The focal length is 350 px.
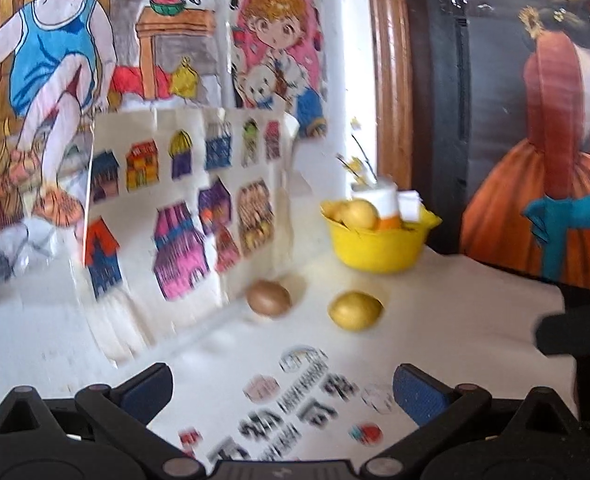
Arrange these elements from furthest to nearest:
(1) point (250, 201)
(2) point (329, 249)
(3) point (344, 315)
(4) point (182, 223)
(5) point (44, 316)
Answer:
(2) point (329, 249)
(1) point (250, 201)
(3) point (344, 315)
(4) point (182, 223)
(5) point (44, 316)

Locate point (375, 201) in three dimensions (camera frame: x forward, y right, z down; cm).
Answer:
(57.2, 13.6, -6.6)

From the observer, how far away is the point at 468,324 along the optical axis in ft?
1.48

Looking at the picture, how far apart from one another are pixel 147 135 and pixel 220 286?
222mm

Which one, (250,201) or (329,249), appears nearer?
(250,201)

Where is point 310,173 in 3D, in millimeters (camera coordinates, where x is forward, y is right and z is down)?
(630, 28, -123)

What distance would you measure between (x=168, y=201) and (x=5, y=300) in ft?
0.69

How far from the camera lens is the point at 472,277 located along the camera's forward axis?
588 mm

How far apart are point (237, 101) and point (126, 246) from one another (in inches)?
9.52

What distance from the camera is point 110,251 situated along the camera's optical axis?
1.056 ft

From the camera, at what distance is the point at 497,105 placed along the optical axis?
70.5 cm

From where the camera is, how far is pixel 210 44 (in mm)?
382

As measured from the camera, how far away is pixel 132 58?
0.987 feet

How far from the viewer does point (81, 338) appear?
30.3 cm

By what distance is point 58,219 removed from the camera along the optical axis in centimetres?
27.0

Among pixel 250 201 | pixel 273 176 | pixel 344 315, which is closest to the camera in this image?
pixel 344 315

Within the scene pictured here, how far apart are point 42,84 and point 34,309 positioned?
21.1cm

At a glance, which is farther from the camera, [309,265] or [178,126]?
[309,265]

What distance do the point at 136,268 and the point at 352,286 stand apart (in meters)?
0.35

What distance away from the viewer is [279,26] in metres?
0.48

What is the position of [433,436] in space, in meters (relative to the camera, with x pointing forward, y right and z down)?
(0.067, 0.033, 0.045)

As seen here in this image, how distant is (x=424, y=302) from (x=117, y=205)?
45.2cm
